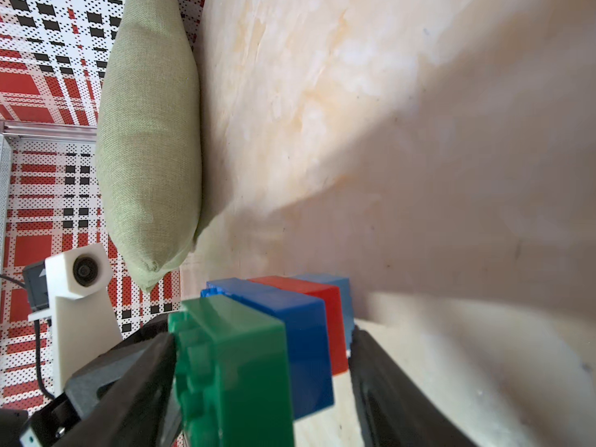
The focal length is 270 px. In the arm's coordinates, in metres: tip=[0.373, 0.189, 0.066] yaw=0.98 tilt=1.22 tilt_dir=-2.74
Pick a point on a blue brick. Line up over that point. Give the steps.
Blue brick: pixel (296, 308)
Going straight down, the gripper lands at: (334, 340)
Error right in the picture ~ 0.013 m, ignoring height (the point only appears left of the landing spot because of the viewpoint)
Error up in the picture ~ 0.017 m
Picture right, in the arm's axes = (cos(yaw), sin(yaw)) = (cos(0.98), sin(0.98)) = (0.557, 0.830)
Picture up, in the arm's axes = (-sin(yaw), cos(yaw)) = (-0.830, 0.557)
Move = error right * picture right + error up * picture up = 0.013 * (0.557, 0.830) + 0.017 * (-0.830, 0.557) = (-0.007, 0.020) m
New position = tip + move = (0.373, 0.189) + (-0.007, 0.020) = (0.366, 0.209) m
Length of the move = sqrt((-0.007)**2 + 0.020**2) = 0.021 m
Already lined up (within 0.02 m)? 0.021 >= 0.02, so no
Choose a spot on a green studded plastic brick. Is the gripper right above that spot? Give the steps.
Green studded plastic brick: pixel (212, 395)
Going straight down, the gripper lands at: (334, 340)
Error right in the picture ~ 0.022 m, ignoring height (the point only appears left of the landing spot because of the viewpoint)
Error up in the picture ~ 0.004 m
Picture right, in the arm's axes = (cos(yaw), sin(yaw)) = (cos(0.98), sin(0.98)) = (0.557, 0.830)
Picture up, in the arm's axes = (-sin(yaw), cos(yaw)) = (-0.830, 0.557)
Move = error right * picture right + error up * picture up = 0.022 * (0.557, 0.830) + 0.004 * (-0.830, 0.557) = (0.009, 0.020) m
New position = tip + move = (0.373, 0.189) + (0.009, 0.020) = (0.382, 0.209) m
Length of the move = sqrt(0.009**2 + 0.020**2) = 0.022 m
Lined up (within 0.02 m)? 0.022 >= 0.02, so no
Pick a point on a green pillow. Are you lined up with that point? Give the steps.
Green pillow: pixel (149, 166)
Going straight down, the gripper lands at: (334, 340)
Error right in the picture ~ -0.254 m
Error up in the picture ~ 0.103 m
Picture right, in the arm's axes = (cos(yaw), sin(yaw)) = (cos(0.98), sin(0.98)) = (0.557, 0.830)
Picture up, in the arm's axes = (-sin(yaw), cos(yaw)) = (-0.830, 0.557)
Move = error right * picture right + error up * picture up = -0.254 * (0.557, 0.830) + 0.103 * (-0.830, 0.557) = (-0.227, -0.153) m
New position = tip + move = (0.373, 0.189) + (-0.227, -0.153) = (0.146, 0.036) m
Length of the move = sqrt((-0.227)**2 + (-0.153)**2) = 0.274 m
Lined up (within 0.02 m)? 0.274 >= 0.02, so no
